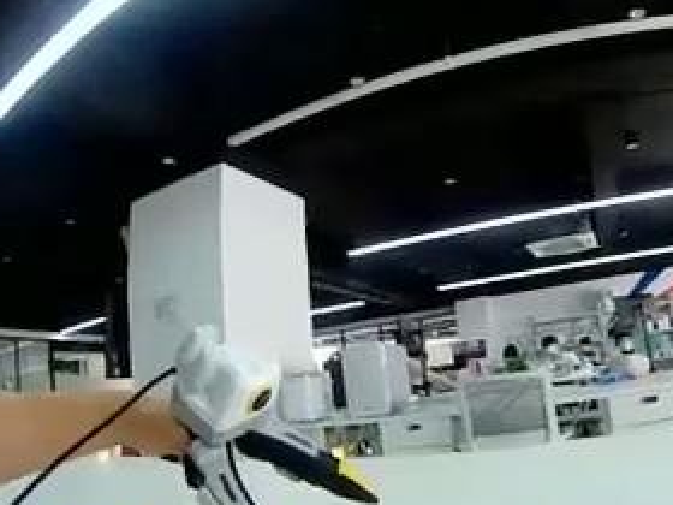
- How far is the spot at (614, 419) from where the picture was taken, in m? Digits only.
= 2.03
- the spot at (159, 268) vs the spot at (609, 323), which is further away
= spot at (609, 323)
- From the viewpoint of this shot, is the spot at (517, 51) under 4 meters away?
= Yep
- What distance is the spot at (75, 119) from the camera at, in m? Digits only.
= 3.16
